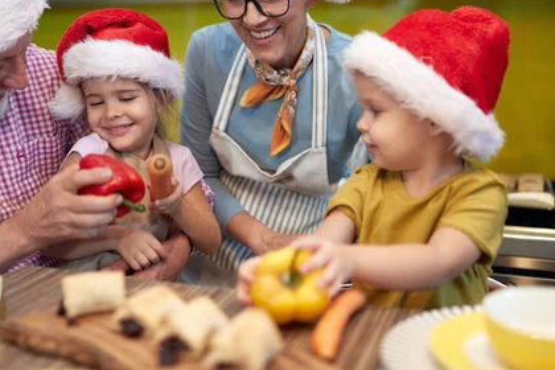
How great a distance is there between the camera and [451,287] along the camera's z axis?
1.28 m

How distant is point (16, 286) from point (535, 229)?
154 centimetres

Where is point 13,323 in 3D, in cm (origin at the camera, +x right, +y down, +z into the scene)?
(-35, 18, 94)

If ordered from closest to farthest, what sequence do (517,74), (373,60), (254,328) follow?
1. (254,328)
2. (373,60)
3. (517,74)

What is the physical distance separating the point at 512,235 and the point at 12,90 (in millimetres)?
1416

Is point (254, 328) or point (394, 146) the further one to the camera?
point (394, 146)

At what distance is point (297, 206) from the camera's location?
1.86 m

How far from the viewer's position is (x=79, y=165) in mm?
1424

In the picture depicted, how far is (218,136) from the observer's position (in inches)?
72.7

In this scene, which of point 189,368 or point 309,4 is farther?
point 309,4

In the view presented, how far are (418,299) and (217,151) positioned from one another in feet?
2.58

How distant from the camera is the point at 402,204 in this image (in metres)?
1.30

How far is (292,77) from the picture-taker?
1.78 meters

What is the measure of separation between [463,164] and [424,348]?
20.8 inches

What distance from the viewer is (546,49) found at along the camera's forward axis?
2.63 metres

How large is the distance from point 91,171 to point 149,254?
0.24 m

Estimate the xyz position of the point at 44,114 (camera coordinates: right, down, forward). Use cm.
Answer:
(-56, -17, 170)

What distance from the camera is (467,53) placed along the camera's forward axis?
1.25 meters

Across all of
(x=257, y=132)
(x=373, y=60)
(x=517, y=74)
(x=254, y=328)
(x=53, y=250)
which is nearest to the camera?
(x=254, y=328)

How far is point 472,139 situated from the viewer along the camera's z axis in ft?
4.04

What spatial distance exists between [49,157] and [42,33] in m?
1.66

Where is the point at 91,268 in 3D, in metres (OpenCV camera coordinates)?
(-0.39, 0.18, 1.52)

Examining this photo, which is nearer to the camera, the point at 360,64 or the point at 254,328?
the point at 254,328
